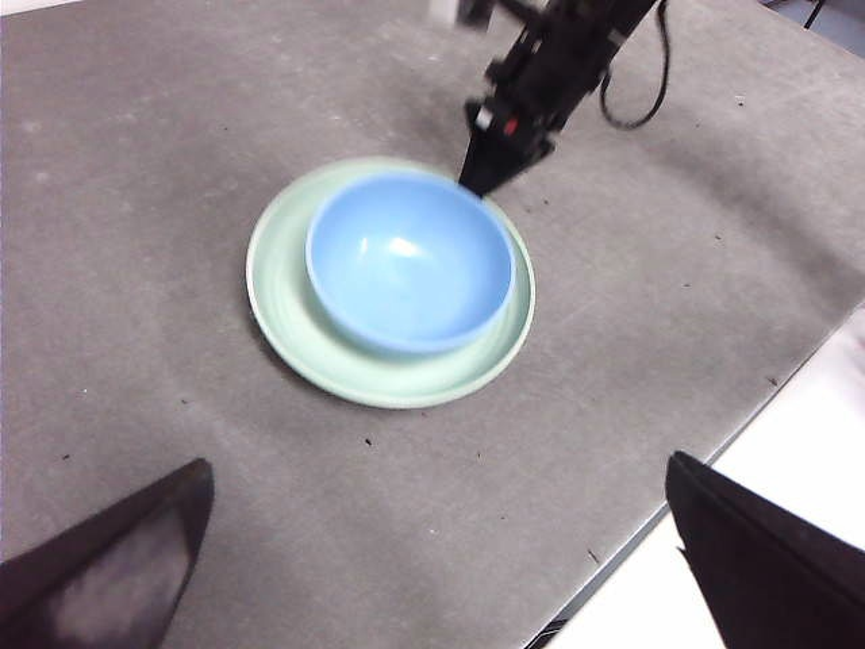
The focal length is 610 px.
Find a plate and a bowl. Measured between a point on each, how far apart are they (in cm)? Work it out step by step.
Plate: at (291, 318), depth ≈ 43.9 cm
Bowl: at (406, 264), depth ≈ 47.8 cm
Gap across the image ≈ 9.1 cm
Depth gap = 47.8 − 43.9 = 3.9 cm
Straight-line distance = √(gap across the image² + depth gap²) = √(9.1² + 3.9²) = 9.9 cm
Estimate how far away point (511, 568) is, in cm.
36.7
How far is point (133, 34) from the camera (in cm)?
65.8
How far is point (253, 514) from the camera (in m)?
0.365
